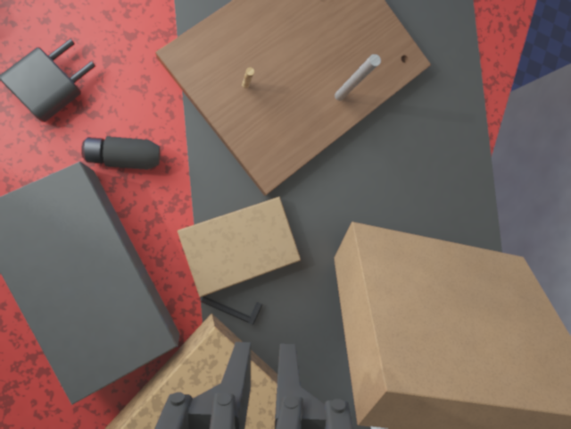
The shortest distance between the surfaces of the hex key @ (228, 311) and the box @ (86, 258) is 2.2 cm.
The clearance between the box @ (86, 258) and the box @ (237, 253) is 2.3 cm.
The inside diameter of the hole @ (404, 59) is 0.6 cm.
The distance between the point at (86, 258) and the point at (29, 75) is 12.1 cm.
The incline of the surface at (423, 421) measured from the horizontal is 44 deg.
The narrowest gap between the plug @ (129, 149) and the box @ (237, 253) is 4.5 cm.
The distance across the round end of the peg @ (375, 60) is 0.7 cm.
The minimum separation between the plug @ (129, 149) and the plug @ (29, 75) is 2.6 cm.
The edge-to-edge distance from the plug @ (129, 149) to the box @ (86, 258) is 0.3 cm.
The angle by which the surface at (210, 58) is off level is 0 deg.
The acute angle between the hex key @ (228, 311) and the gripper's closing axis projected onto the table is 23 deg.
